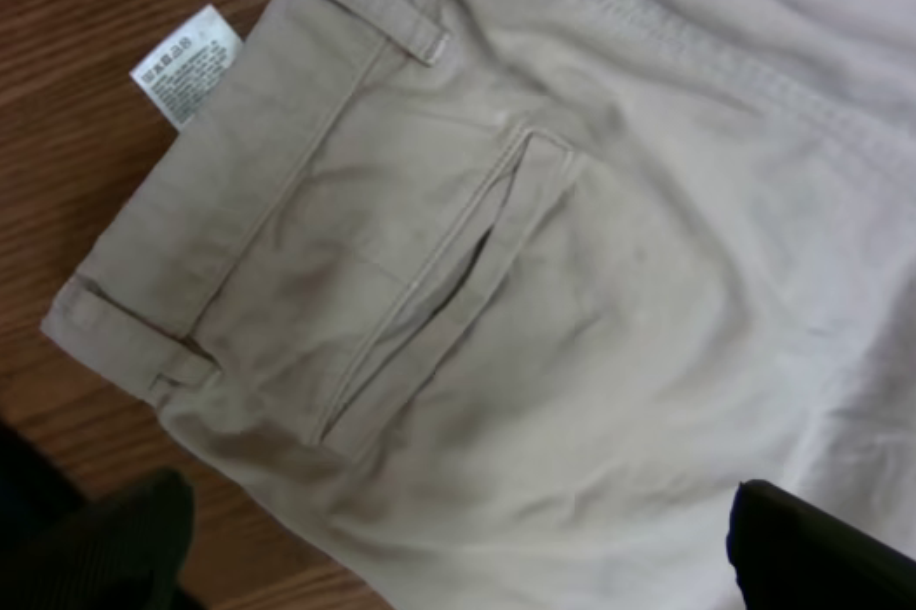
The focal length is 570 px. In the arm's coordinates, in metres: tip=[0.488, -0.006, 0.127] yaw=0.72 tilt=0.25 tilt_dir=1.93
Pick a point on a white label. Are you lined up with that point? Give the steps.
White label: pixel (178, 72)
Spot straight below the gripper: (433, 313)
Error right in the image ≈ -0.087 m
Error up in the image ≈ 0.087 m
Image right, in the arm's axes = (cos(yaw), sin(yaw)) = (cos(0.72), sin(0.72)) = (0.752, 0.659)
Image up, in the arm's axes = (-sin(yaw), cos(yaw)) = (-0.659, 0.752)
Move = error right × image right + error up × image up = -0.087 × (0.752, 0.659) + 0.087 × (-0.659, 0.752) = (-0.123, 0.008) m
Goal = tip + move = (0.488, -0.006) + (-0.123, 0.008) = (0.365, 0.002) m
Distance to move = √((-0.123)² + 0.008²) = 0.123 m
Lined up (within 0.02 m)? 0.123 ≥ 0.02, so no
